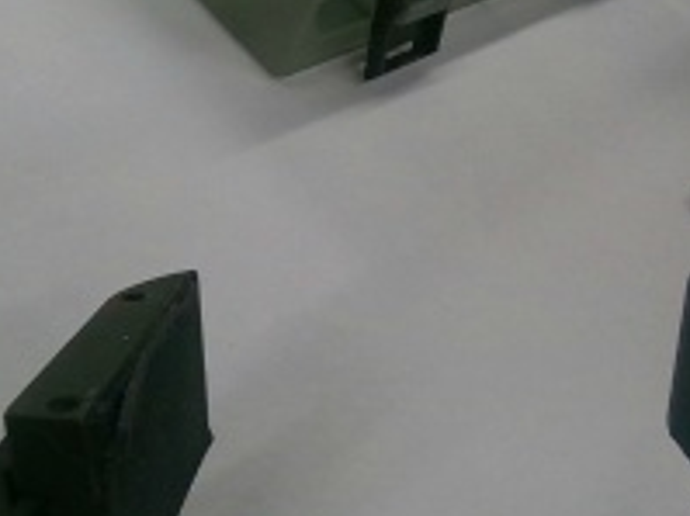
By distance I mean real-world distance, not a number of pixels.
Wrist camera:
Question: Estimate the distance that separates the spot at pixel (487, 354) and the spot at pixel (282, 500).
Answer: Around 6.3 cm.

Question: i need the depth for the spot at pixel (289, 192)
Answer: Roughly 18.7 cm from the viewpoint.

Question: Please tell me the depth of the spot at pixel (521, 237) as seen from the camera.
Answer: Estimated at 20.5 cm.

Question: Is the spot at pixel (282, 500) or the spot at pixel (261, 230) the nearer one?
Answer: Closer: the spot at pixel (282, 500)

